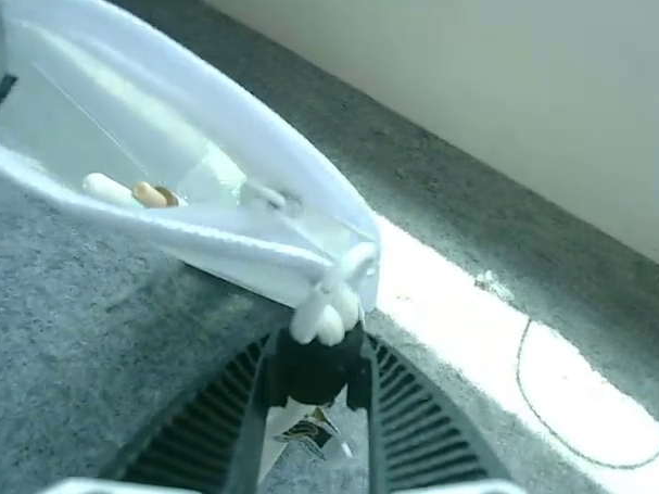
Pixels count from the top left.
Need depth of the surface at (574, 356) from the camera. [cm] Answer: It's about 31.3 cm away.
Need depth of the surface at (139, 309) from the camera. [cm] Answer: It's about 28.5 cm away.
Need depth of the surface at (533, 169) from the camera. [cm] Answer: It's about 41.9 cm away.
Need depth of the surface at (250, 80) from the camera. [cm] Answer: It's about 47.0 cm away.
